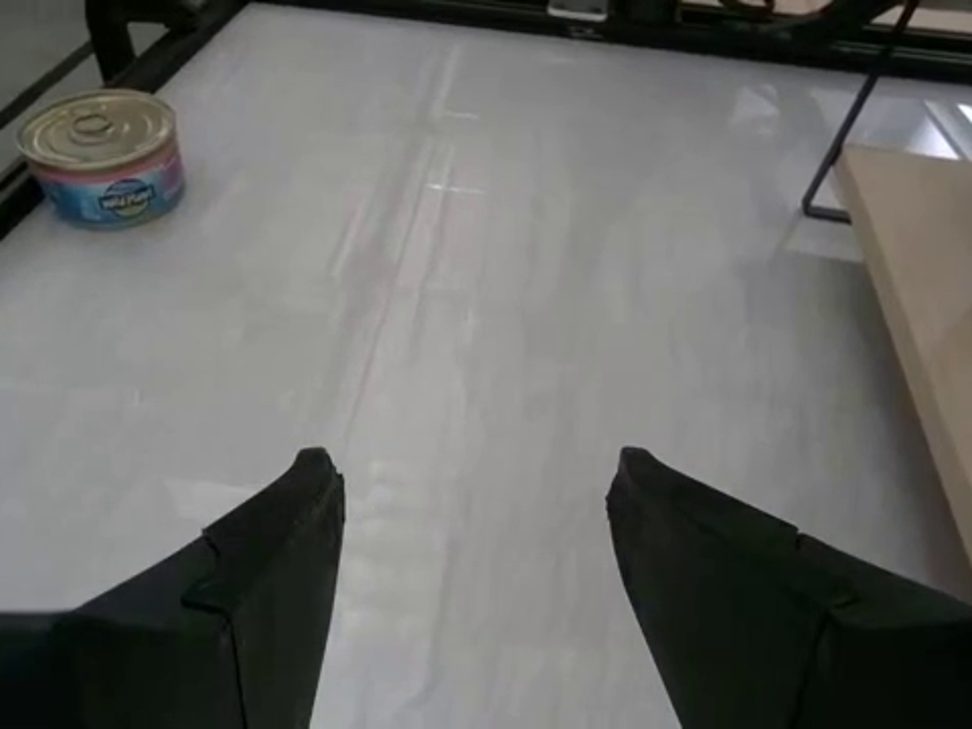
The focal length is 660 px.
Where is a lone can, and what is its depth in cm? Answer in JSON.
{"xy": [106, 158], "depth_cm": 35.4}
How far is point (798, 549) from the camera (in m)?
0.069
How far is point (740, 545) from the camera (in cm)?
7.0
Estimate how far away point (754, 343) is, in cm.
34.2
